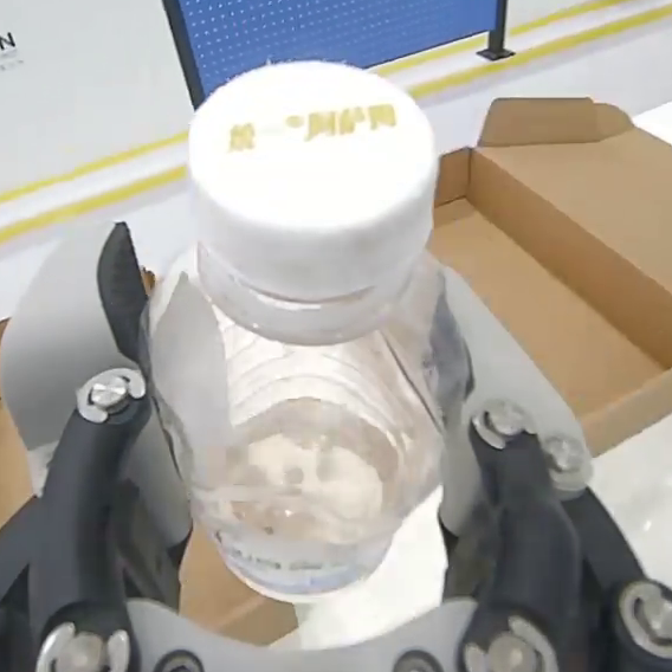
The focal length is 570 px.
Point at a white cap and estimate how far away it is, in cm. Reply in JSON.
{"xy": [314, 165], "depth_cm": 8.2}
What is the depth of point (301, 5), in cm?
228.2
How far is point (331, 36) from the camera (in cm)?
243.2
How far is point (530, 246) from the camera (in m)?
0.572
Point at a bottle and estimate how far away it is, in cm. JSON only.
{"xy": [308, 360], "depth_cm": 9.6}
